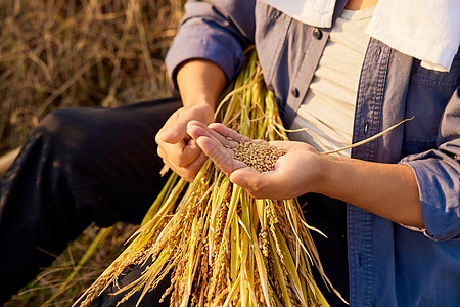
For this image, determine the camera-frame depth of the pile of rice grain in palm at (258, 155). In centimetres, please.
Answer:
about 85.2 centimetres
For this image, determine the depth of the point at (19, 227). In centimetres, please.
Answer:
about 101.0 centimetres
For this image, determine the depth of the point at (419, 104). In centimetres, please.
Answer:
about 87.3 centimetres
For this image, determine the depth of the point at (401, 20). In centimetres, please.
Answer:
about 83.0 centimetres
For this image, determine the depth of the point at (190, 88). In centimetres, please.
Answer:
about 102.3 centimetres
